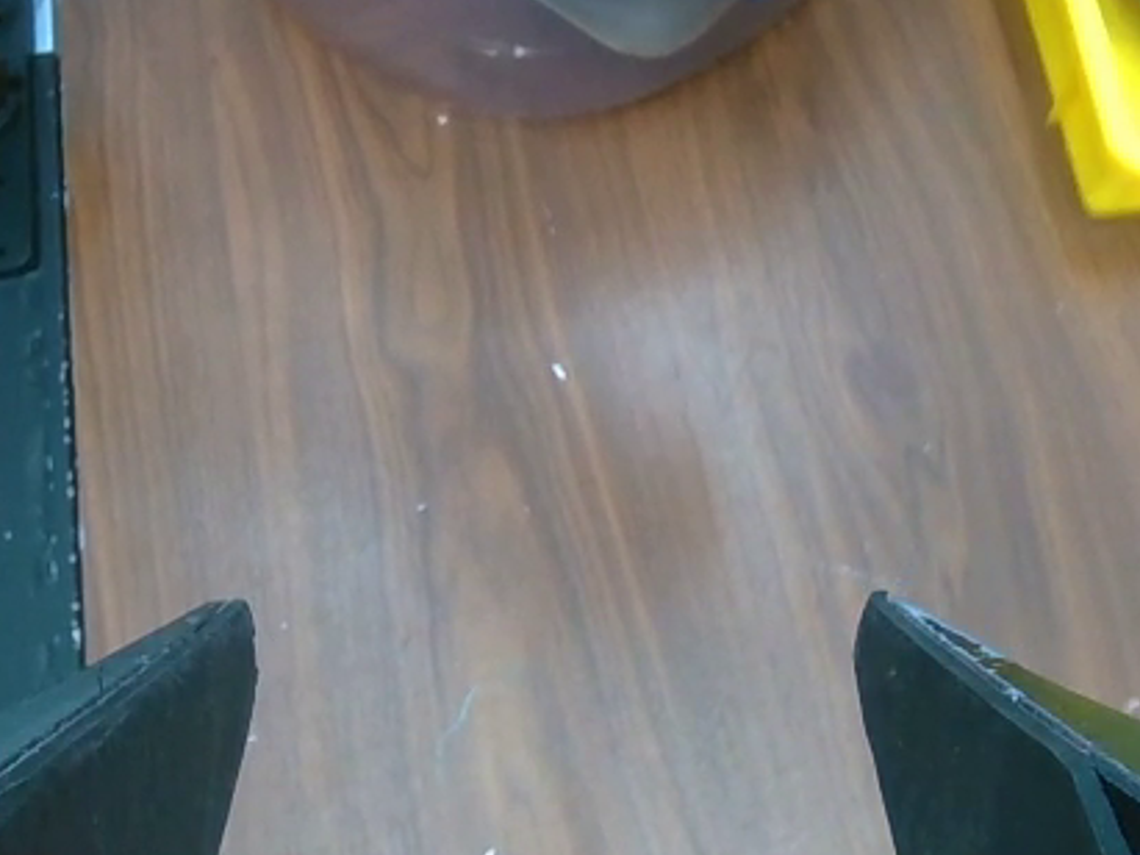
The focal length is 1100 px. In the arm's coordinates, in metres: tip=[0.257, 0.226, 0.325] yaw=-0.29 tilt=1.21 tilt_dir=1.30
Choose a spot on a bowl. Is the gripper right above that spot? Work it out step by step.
Bowl: at (556, 4)
Spot straight below the gripper: (595, 784)
Offset right in the image: about -0.013 m
Offset up in the image: about 0.309 m
Image right, in the arm's axes = (cos(yaw), sin(yaw)) = (cos(-0.29), sin(-0.29)) = (0.958, -0.286)
Image up, in the arm's axes = (-sin(yaw), cos(yaw)) = (0.286, 0.958)
Move = offset right * image right + offset up * image up = -0.013 * (0.958, -0.286) + 0.309 * (0.286, 0.958) = (0.076, 0.300) m
Goal = tip + move = (0.257, 0.226) + (0.076, 0.300) = (0.333, 0.526) m
Distance to move = sqrt(0.076^2 + 0.300^2) = 0.309 m
Lined up (within 0.02 m)? 0.309 >= 0.02, so no
